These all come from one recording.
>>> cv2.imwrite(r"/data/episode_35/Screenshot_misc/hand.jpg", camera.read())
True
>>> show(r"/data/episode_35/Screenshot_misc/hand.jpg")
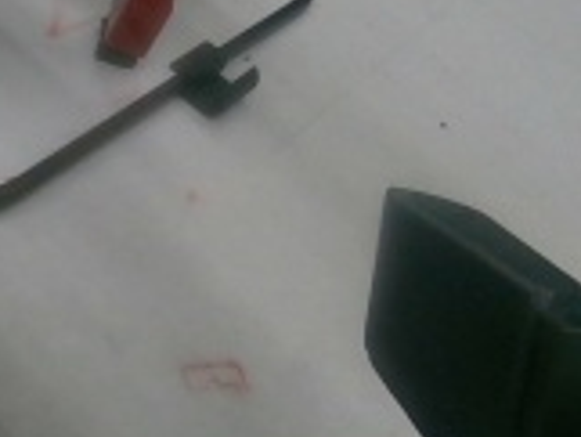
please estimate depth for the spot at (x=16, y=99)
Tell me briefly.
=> Around 175 mm.
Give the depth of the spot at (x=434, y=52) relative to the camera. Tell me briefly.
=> Around 268 mm.
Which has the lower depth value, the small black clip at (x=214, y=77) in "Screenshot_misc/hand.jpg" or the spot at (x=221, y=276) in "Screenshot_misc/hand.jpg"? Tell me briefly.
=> The nearer one is the spot at (x=221, y=276) in "Screenshot_misc/hand.jpg".
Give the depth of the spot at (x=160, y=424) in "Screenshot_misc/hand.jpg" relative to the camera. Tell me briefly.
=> Depth: 148 mm.
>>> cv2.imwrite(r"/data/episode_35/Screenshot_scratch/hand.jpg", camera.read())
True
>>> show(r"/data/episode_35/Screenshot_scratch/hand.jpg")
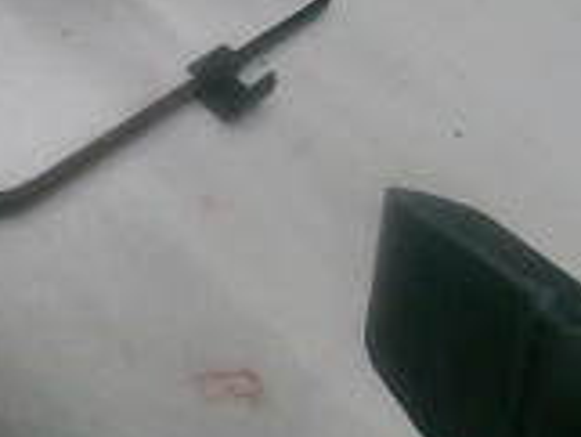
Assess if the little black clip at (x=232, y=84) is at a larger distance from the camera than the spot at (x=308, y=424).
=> yep
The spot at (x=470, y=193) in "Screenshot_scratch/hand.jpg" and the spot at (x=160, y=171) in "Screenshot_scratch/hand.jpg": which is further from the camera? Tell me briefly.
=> The spot at (x=470, y=193) in "Screenshot_scratch/hand.jpg", it's more distant.
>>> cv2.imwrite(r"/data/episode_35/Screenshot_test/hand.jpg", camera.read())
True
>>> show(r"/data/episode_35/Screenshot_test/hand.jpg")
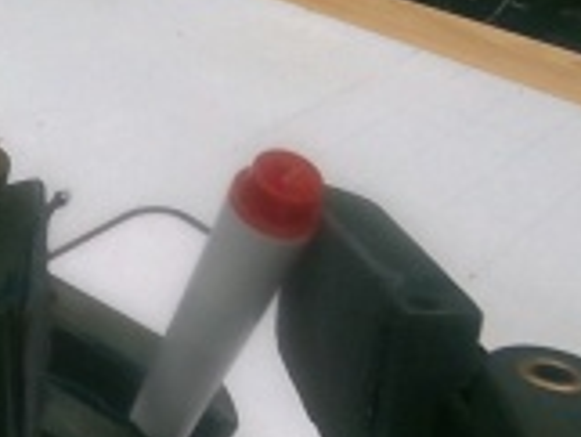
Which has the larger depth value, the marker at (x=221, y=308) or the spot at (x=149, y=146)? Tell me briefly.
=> The spot at (x=149, y=146).
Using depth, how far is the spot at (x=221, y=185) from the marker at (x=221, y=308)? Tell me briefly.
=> About 253 mm.
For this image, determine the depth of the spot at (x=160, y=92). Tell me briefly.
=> It's about 408 mm away.
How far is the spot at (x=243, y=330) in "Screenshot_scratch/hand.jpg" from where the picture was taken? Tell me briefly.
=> About 168 mm.
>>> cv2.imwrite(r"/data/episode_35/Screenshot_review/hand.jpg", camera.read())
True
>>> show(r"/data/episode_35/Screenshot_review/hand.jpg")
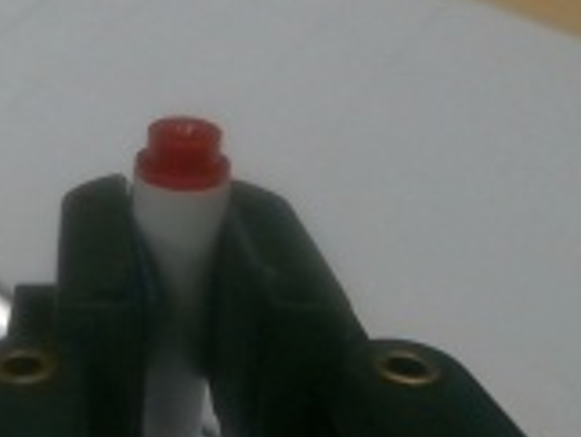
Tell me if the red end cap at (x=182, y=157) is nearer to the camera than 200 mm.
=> yep
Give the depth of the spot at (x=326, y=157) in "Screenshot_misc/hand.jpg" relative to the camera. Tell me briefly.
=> Approximately 215 mm.
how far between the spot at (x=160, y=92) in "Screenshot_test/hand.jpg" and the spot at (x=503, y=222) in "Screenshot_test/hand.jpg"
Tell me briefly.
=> ~177 mm
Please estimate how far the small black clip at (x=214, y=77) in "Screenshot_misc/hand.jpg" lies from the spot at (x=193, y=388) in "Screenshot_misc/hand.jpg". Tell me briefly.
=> approx 88 mm
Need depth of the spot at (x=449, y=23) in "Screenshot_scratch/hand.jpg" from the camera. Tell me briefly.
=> About 279 mm from the camera.
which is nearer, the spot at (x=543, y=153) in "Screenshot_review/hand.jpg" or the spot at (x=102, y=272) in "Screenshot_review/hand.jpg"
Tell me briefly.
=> The nearer one is the spot at (x=102, y=272) in "Screenshot_review/hand.jpg".
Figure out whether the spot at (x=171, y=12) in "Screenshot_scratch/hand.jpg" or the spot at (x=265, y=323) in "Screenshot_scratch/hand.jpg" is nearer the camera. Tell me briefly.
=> The spot at (x=265, y=323) in "Screenshot_scratch/hand.jpg", I think.
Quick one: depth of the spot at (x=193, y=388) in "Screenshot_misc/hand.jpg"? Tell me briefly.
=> Approximately 156 mm.
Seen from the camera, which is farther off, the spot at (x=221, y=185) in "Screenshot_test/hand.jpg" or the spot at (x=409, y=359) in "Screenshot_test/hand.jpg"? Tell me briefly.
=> It would be the spot at (x=221, y=185) in "Screenshot_test/hand.jpg".
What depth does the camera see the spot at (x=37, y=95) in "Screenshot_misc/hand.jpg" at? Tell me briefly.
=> 179 mm from the camera.
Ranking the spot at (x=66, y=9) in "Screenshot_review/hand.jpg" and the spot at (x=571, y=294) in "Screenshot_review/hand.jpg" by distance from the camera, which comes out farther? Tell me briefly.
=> The spot at (x=66, y=9) in "Screenshot_review/hand.jpg" is the more distant one.
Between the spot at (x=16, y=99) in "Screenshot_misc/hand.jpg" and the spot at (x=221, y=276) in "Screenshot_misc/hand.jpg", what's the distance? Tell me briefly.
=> About 63 mm apart.
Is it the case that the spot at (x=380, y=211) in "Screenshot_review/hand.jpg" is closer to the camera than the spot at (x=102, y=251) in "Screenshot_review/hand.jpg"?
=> nope
